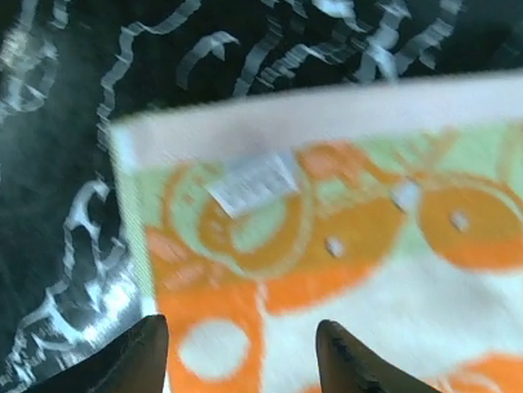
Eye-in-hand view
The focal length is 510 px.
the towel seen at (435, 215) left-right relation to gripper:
Right
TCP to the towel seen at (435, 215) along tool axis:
91 millimeters
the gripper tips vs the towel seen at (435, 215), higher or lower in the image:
Lower
